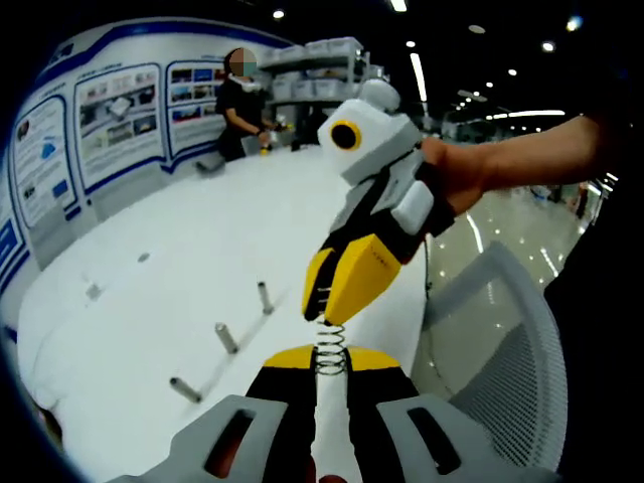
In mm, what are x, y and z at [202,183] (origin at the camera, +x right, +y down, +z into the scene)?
(-562, -288, 836)

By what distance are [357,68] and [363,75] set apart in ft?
0.51

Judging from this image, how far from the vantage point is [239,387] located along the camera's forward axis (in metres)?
0.20

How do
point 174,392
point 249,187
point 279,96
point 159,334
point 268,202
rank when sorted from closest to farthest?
point 174,392 < point 159,334 < point 268,202 < point 249,187 < point 279,96

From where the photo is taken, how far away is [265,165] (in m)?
1.07

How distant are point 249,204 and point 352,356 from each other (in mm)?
618

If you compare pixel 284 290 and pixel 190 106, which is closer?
pixel 284 290

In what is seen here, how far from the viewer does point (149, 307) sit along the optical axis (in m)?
0.28

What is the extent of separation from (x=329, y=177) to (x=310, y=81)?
199.1 centimetres

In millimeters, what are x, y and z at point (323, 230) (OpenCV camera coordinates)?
(-4, -37, 509)

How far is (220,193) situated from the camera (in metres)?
0.71

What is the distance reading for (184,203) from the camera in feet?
2.13

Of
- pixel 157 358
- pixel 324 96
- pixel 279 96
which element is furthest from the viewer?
pixel 279 96

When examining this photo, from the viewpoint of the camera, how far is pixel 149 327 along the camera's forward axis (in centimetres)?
24.4

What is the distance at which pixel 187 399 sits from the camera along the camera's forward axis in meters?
0.17

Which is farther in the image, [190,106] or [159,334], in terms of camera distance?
[190,106]

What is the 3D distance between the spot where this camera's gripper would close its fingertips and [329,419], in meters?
0.15

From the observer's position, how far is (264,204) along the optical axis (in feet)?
2.05

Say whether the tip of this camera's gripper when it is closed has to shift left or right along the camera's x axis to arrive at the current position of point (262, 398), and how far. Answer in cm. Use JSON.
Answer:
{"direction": "left", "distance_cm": 2.5}

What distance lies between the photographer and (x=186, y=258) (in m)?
0.40

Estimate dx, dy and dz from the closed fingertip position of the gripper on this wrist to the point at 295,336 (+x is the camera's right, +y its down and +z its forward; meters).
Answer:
(-0.045, 0.065, 0.157)

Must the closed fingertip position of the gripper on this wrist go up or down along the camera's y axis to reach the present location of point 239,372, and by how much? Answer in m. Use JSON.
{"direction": "down", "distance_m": 0.100}

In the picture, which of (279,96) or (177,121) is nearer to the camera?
(177,121)

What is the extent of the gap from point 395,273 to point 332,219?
453 mm

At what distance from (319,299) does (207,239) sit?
44.0 cm

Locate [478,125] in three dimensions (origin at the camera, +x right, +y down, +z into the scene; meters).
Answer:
(4.171, -3.302, 4.003)

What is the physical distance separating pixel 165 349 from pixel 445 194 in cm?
40.5
